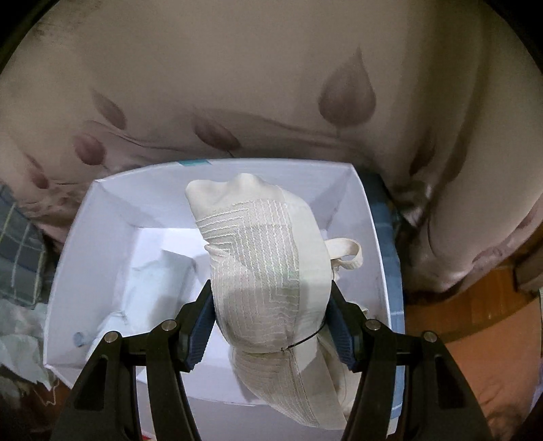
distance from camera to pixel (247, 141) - 9.0 inches.
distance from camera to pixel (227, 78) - 5.8 inches.
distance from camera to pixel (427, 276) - 9.9 inches.
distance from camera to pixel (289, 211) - 3.6 inches.
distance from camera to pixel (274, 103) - 6.7 inches.
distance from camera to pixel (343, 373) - 3.1 inches.
